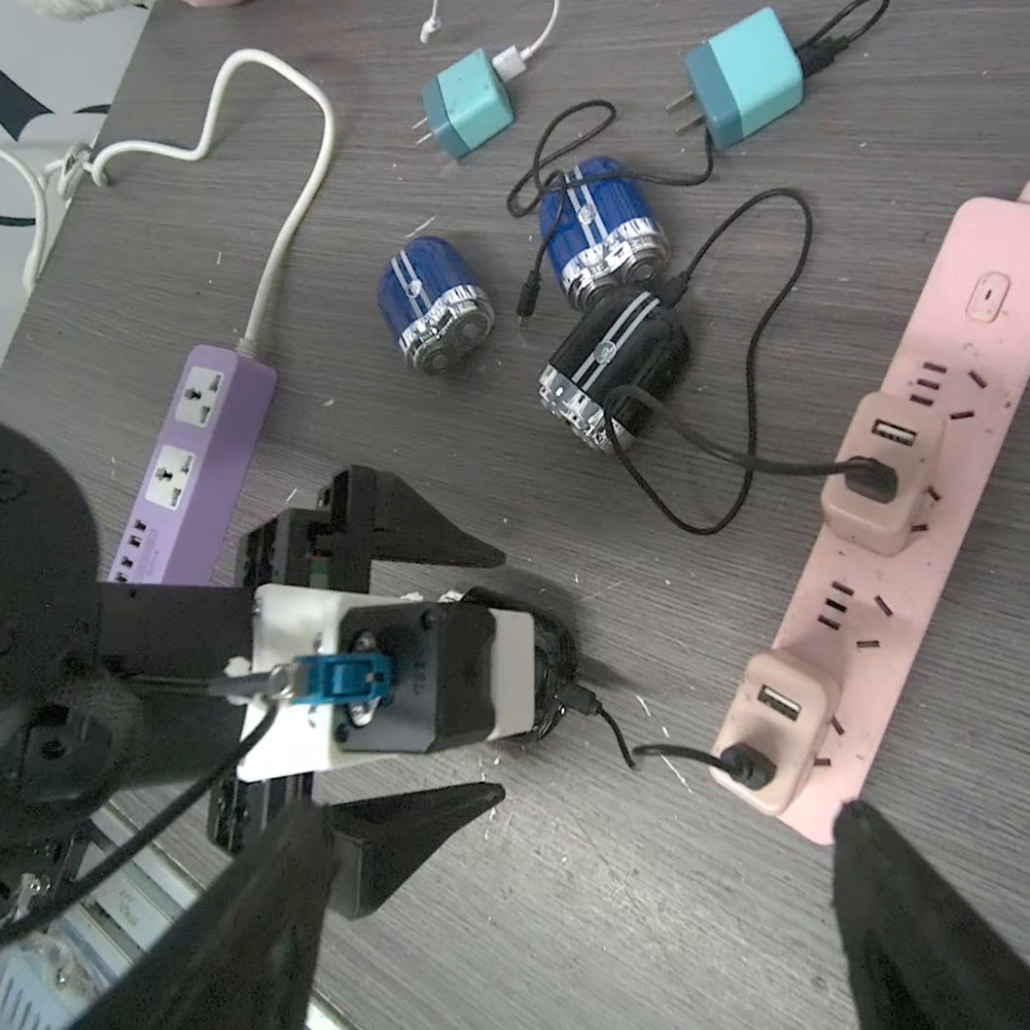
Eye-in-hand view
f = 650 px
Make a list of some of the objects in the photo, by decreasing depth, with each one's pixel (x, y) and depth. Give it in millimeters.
1. white plastic object: [199, 399]; 415 mm
2. white plastic object: [170, 476]; 412 mm
3. purple power strip: [175, 532]; 391 mm
4. black charging cable: [874, 479]; 210 mm
5. white plastic object: [290, 623]; 200 mm
6. black charging cable: [746, 764]; 182 mm

